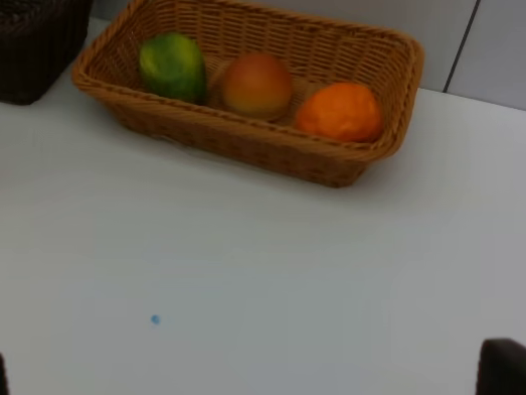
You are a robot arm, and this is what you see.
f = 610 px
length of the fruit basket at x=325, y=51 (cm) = 28.0
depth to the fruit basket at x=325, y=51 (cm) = 59.1
